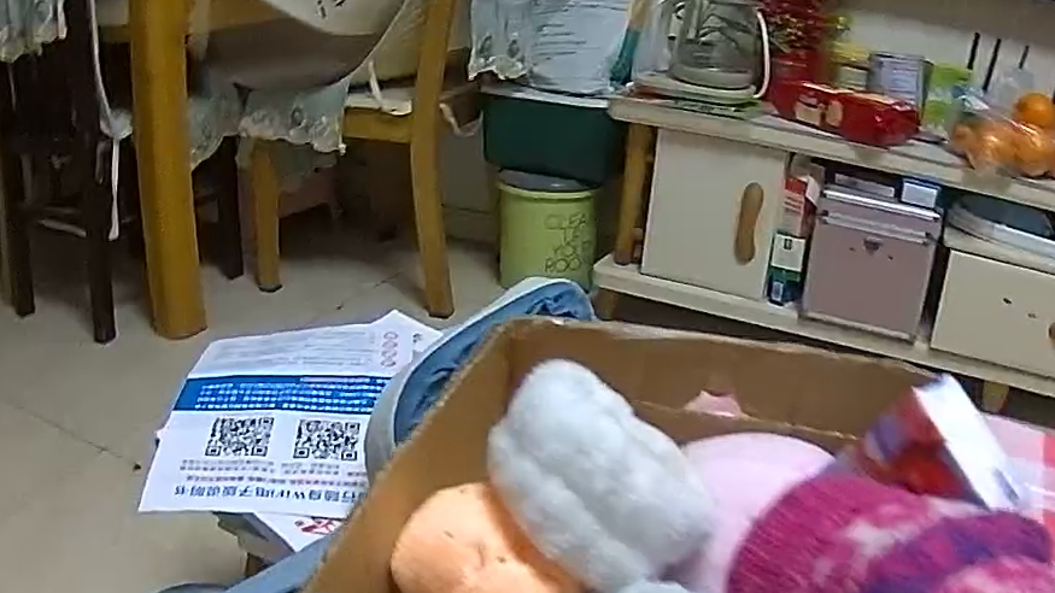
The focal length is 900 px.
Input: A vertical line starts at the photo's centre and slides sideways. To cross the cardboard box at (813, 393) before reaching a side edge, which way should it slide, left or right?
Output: right
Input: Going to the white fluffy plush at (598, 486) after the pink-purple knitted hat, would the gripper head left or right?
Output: left
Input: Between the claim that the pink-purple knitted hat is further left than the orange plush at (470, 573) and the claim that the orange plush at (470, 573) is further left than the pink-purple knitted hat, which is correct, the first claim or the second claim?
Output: the second claim
